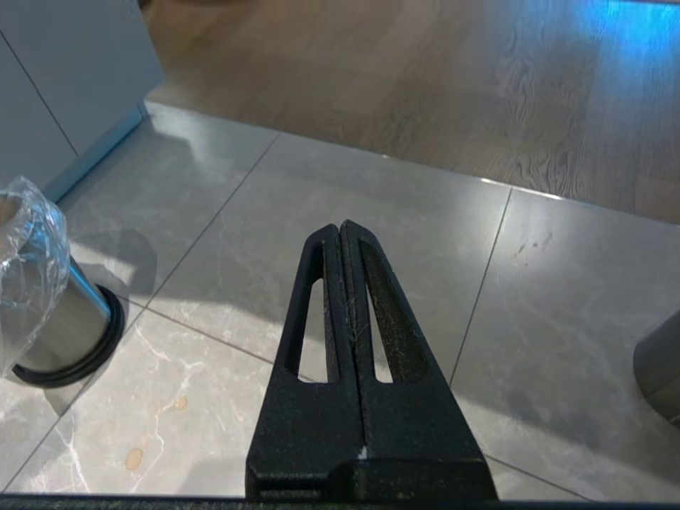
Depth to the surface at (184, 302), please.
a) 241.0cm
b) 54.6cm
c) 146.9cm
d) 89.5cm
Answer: d
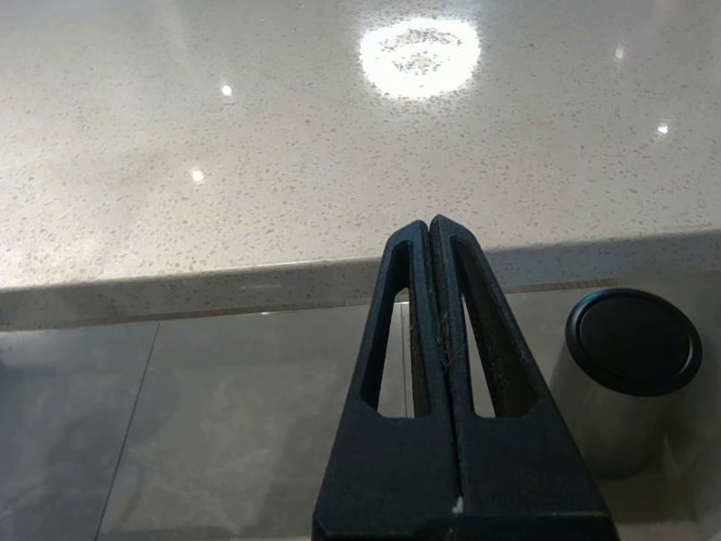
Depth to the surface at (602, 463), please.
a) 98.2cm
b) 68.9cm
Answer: a
